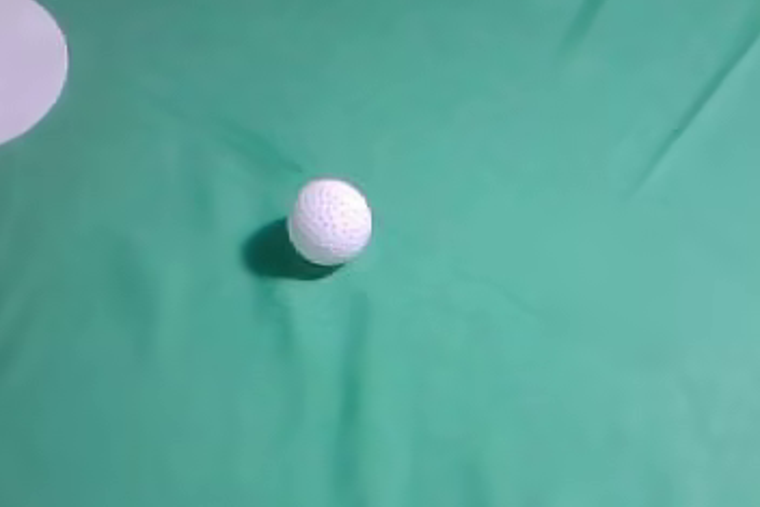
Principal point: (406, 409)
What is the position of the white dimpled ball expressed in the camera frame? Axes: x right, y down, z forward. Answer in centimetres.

(-3.5, -8.8, 49.4)

